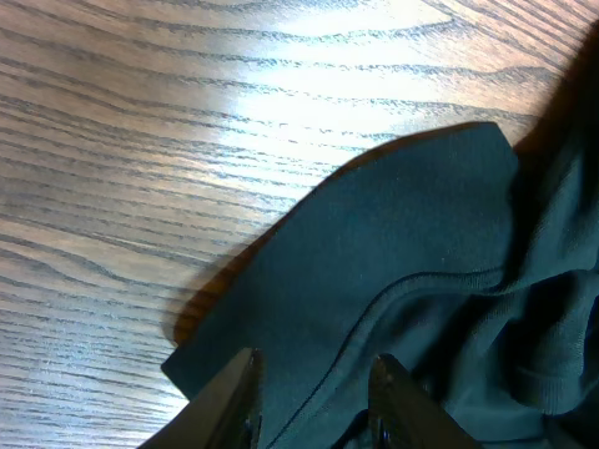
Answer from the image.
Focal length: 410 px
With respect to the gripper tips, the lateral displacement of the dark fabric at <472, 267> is 6.2 cm to the right.
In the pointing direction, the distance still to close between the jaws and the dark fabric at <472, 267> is 6.7 cm.
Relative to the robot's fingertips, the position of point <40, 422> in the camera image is lower.
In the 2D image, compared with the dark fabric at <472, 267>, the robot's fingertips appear lower.
